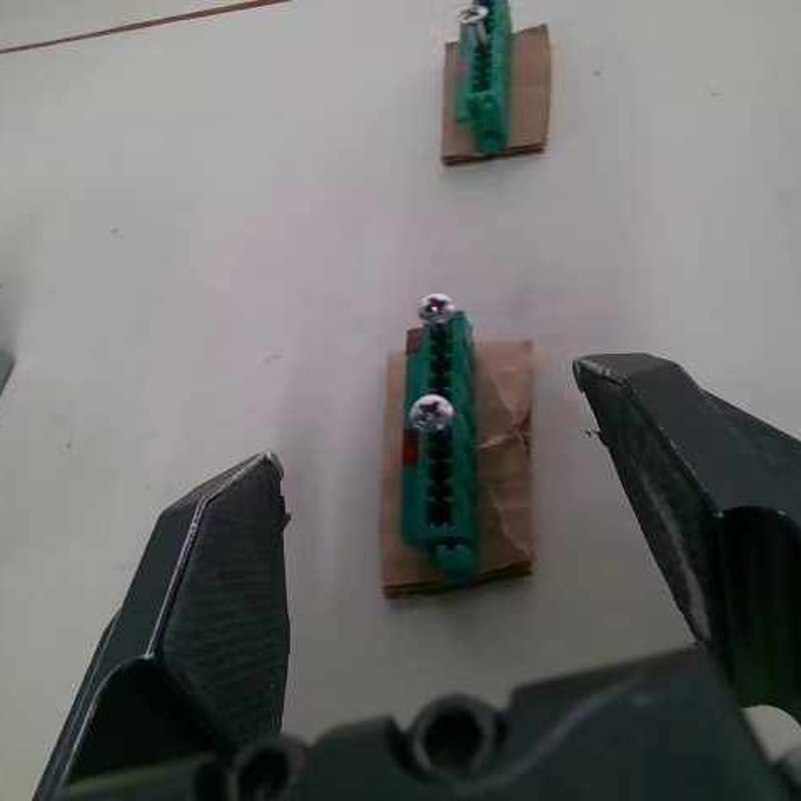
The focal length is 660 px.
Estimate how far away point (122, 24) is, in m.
0.23
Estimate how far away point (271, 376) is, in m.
0.14
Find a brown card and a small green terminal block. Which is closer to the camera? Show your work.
Brown card: at (531, 82), depth ~ 15.6 cm
Small green terminal block: at (438, 518), depth ~ 10.1 cm
Compare the depths: 10.1 < 15.6
Closer to the camera: small green terminal block
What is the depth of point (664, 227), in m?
0.13
